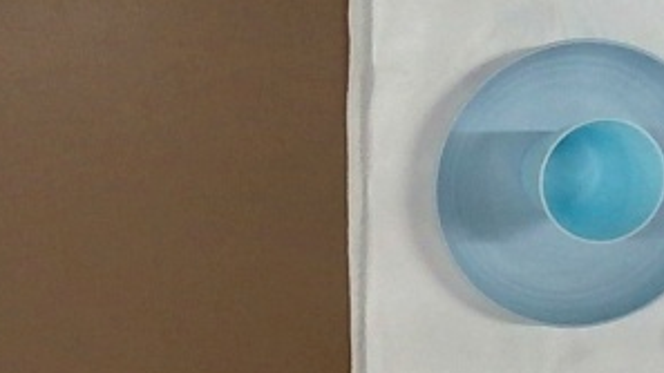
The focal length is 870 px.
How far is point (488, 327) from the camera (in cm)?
63.2
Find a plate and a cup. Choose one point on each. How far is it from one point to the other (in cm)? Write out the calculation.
Plate: pixel (492, 228), depth ≈ 61.4 cm
Cup: pixel (606, 182), depth ≈ 59.9 cm
Gap across the image ≈ 8.2 cm
Depth gap = 61.4 - 59.9 = 1.5 cm
Straight-line distance = sqrt(gap across the image^2 + depth gap^2) = sqrt(8.2^2 + 1.5^2) = 8.3 cm
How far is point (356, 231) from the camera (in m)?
0.625
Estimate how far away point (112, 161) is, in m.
0.624
